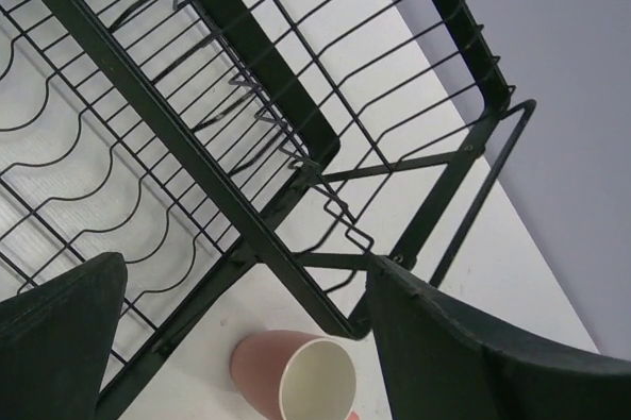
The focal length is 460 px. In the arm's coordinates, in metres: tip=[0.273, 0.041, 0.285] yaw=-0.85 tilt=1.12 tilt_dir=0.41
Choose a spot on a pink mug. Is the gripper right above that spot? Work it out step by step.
Pink mug: at (304, 395)
Spot straight below the gripper: (77, 267)
Offset right in the image ≈ 0.199 m
Offset up in the image ≈ -0.115 m
Image right, in the arm's axes = (cos(yaw), sin(yaw)) = (cos(-0.85), sin(-0.85)) = (0.660, -0.751)
Image up, in the arm's axes = (-sin(yaw), cos(yaw)) = (0.751, 0.660)
Move = offset right × image right + offset up × image up = 0.199 × (0.660, -0.751) + (-0.115) × (0.751, 0.660) = (0.045, -0.225) m
Goal = tip + move = (0.273, 0.041) + (0.045, -0.225) = (0.318, -0.184) m
Distance to move = √(0.045² + (-0.225)²) = 0.229 m
Lined up (within 0.02 m)? 0.229 ≥ 0.02, so no
